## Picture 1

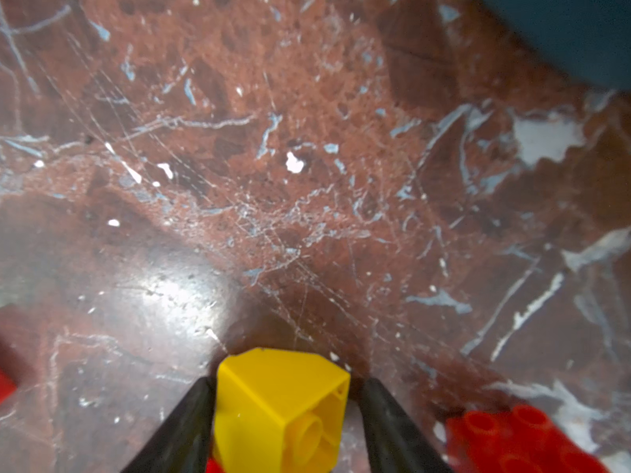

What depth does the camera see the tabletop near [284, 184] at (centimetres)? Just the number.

8.7

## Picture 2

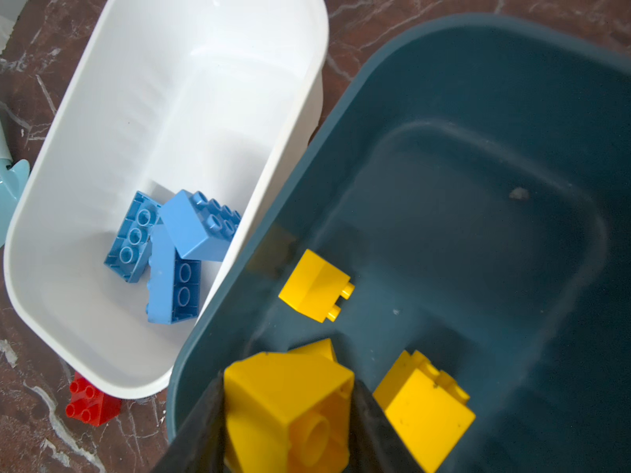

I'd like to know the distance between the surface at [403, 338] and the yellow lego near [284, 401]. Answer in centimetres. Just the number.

12.1

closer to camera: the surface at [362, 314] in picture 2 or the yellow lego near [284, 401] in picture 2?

yellow lego near [284, 401] in picture 2

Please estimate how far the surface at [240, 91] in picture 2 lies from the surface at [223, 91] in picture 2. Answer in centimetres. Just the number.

1.6

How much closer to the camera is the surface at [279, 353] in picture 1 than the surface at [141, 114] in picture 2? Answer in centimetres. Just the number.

11.5

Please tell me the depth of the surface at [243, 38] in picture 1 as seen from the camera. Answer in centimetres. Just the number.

8.1

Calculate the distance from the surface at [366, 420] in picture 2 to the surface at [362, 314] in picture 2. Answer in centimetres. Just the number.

10.5

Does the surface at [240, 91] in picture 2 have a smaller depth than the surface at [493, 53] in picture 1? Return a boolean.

False

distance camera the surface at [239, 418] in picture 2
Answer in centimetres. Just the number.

7.4

